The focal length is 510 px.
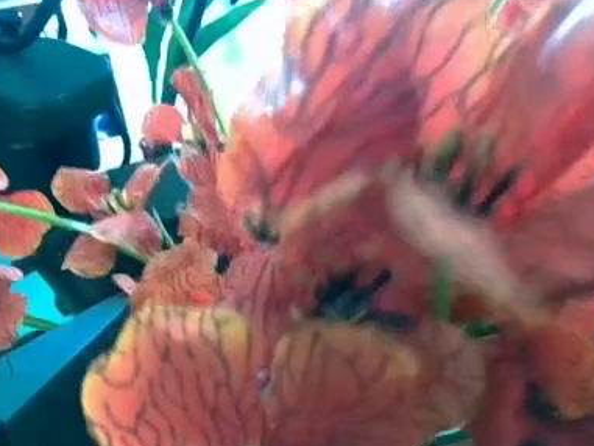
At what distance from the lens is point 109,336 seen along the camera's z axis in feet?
0.270

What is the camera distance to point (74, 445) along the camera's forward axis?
72 mm

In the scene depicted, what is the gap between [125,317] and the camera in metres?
0.089

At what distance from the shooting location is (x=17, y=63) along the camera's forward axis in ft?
0.749

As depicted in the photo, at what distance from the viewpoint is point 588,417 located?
0.231 feet

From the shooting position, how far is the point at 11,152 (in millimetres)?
224

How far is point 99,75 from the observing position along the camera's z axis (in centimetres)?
23.2

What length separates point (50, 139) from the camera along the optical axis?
22.5 cm

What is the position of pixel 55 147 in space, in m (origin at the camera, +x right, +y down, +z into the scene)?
(-0.113, -0.035, 0.229)

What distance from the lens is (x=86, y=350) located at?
0.075 m
